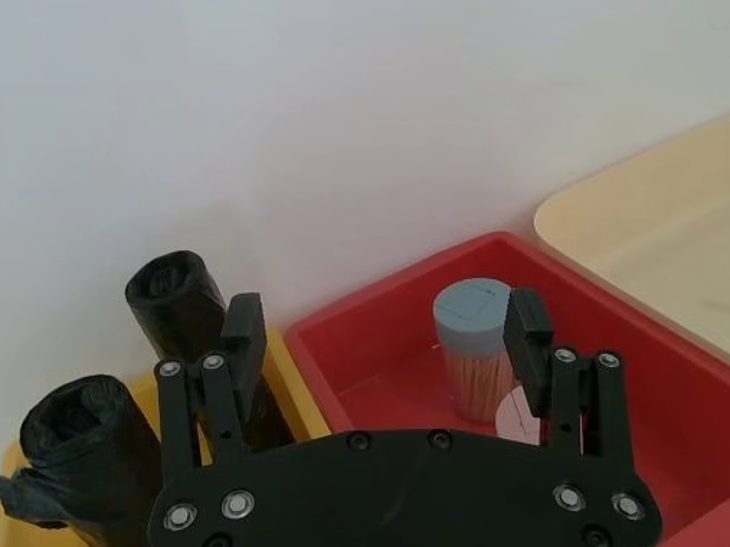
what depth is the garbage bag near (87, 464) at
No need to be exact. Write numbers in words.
two hundred eight millimetres

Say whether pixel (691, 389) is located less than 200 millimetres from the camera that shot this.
no

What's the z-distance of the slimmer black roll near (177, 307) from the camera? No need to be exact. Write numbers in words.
two hundred eighty-three millimetres

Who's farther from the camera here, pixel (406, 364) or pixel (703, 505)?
pixel (406, 364)

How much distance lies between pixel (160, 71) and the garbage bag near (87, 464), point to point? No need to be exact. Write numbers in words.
two hundred ten millimetres

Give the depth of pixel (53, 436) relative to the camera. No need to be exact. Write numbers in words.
two hundred twenty-one millimetres

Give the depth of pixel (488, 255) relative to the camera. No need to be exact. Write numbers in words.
four hundred forty-eight millimetres

